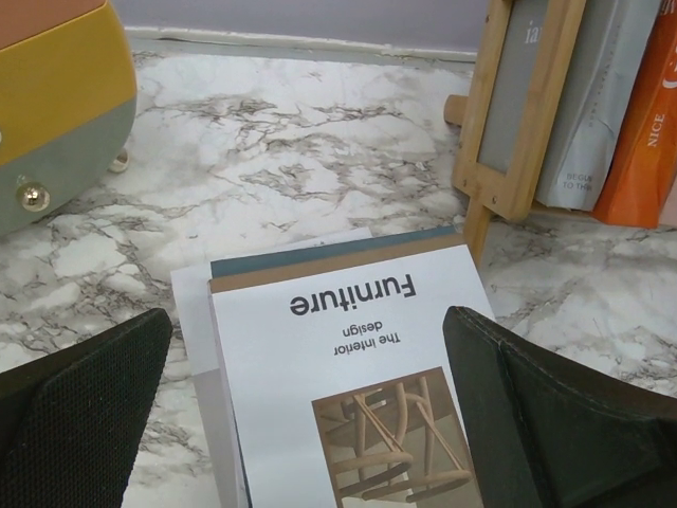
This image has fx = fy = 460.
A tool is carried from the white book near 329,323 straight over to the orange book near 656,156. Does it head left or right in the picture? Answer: right
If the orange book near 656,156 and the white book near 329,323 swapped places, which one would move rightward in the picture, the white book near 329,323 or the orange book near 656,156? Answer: the white book
